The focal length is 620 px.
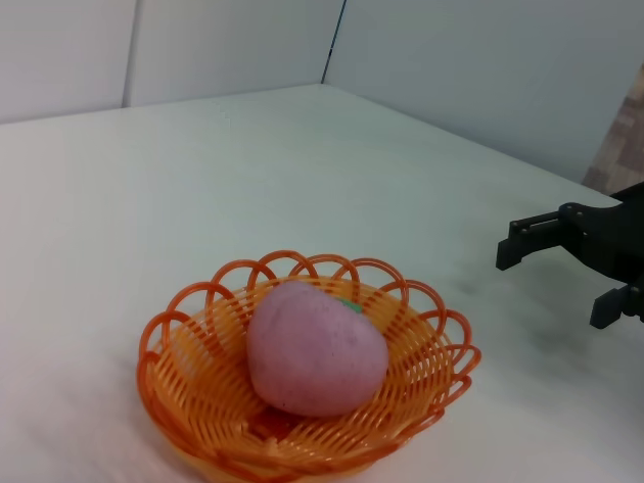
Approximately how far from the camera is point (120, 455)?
0.766 ft

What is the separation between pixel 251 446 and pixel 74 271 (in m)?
0.14

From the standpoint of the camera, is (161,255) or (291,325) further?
(161,255)

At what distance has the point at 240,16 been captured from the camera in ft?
2.02

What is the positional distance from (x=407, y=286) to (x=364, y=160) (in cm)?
27.8

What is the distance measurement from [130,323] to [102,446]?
7.6cm

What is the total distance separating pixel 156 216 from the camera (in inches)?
15.64

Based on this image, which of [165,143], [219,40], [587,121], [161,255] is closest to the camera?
[161,255]

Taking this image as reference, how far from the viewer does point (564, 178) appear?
2.472 ft

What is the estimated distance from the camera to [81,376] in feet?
0.86

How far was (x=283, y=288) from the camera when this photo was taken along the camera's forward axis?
27.7 centimetres

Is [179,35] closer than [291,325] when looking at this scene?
No

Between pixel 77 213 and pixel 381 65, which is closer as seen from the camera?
pixel 77 213

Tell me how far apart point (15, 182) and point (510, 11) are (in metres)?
0.56

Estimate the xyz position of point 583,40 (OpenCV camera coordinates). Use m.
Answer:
(0.284, -0.220, 0.689)

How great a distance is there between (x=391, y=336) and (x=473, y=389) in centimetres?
5.4

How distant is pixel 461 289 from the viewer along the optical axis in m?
0.42

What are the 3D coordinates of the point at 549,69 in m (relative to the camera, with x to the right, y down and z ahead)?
(0.256, -0.194, 0.713)

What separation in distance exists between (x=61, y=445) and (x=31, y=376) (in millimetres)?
40

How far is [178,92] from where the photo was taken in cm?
59.1

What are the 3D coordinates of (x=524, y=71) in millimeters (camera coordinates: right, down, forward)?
(232, -195, 724)

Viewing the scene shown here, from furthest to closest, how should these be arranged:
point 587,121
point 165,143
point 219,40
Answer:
point 587,121
point 219,40
point 165,143

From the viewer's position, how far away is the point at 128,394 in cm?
26.1
